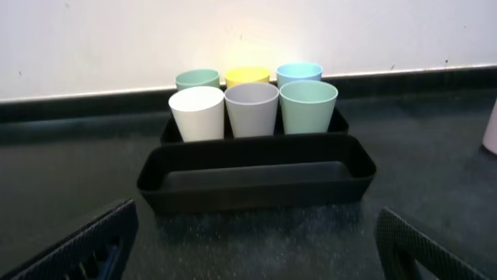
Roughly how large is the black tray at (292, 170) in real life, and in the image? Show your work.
Real span ≈ 26.4 cm
Opposite edges: (138, 180), (374, 165)
Span in pixels = √((374 - 138)² + (180 - 165)²) = 236 px
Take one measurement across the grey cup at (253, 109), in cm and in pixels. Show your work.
Real span ≈ 6.4 cm
Opposite edges: (228, 111), (276, 108)
Span in pixels = √((276 - 228)² + (111 - 108)²) = 48 px
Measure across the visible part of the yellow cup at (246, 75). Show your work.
Real span ≈ 7.5 cm
Opposite edges: (225, 78), (269, 72)
Span in pixels = √((269 - 225)² + (78 - 72)²) = 44 px
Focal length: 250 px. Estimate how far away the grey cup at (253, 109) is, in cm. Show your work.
Depth = focal length × real span / span in pixels = 250 × 6.4 / 48 = 33.3 cm
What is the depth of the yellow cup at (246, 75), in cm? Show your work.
Depth = focal length × real span / span in pixels = 250 × 7.5 / 44 = 42.6 cm
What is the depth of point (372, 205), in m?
0.283
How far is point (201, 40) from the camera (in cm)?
44.0
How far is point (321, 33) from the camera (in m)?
0.439
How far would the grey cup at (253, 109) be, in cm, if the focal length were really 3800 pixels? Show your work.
Depth = focal length × real span / span in pixels = 3800 × 6.4 / 48 = 506.7 cm
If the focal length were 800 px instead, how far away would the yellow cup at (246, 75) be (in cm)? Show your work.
Depth = focal length × real span / span in pixels = 800 × 7.5 / 44 = 136.4 cm
